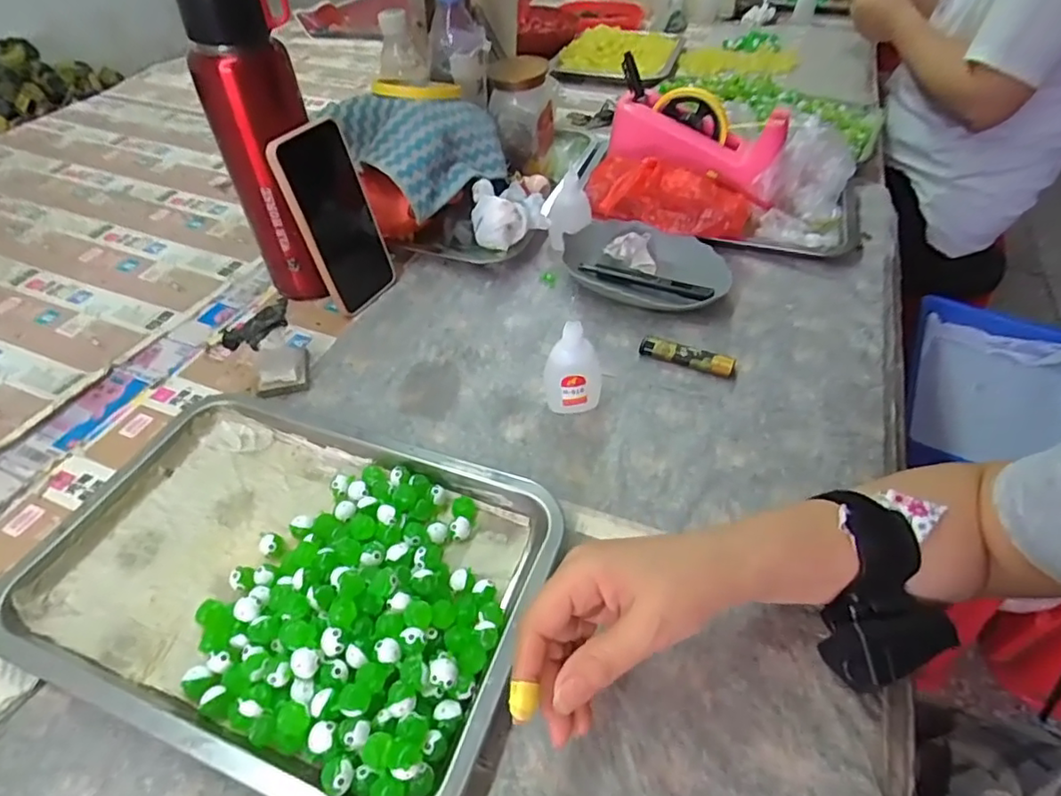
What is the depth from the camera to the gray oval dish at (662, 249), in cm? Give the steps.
Opposite edges: (564, 243), (730, 288)
Real size parallel to the image plane ~ 17.3 cm
Size in the image = sqrt((730 - 564)**2 + (288 - 243)**2) = 172 px
Focal length ~ 580 px
Distance from the camera = focal length * real size / size in the image = 580 * 17.3 / 172 = 58.3 cm
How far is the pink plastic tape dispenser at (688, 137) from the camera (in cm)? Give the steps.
Opposite edges: (617, 102), (778, 154)
Real size parallel to the image plane ~ 19.0 cm
Size in the image = sqrt((778 - 617)**2 + (154 - 102)**2) = 169 px
Distance from the camera = focal length * real size / size in the image = 580 * 19.0 / 169 = 65.2 cm
